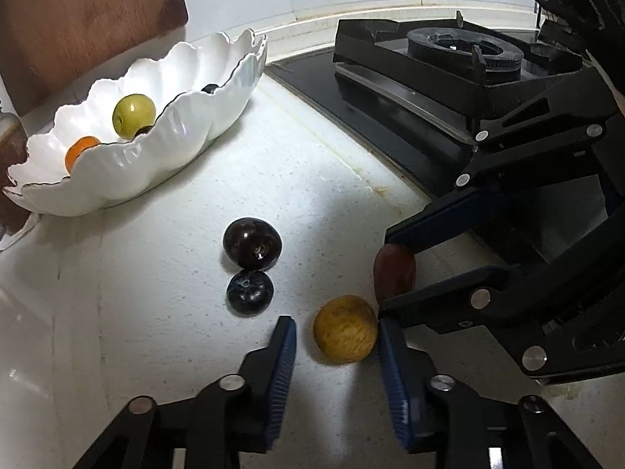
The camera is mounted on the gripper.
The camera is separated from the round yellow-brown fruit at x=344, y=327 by 11 cm.
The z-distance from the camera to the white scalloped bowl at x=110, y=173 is 15 cm.
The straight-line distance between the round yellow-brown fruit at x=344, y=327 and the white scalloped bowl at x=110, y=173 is 16 cm.
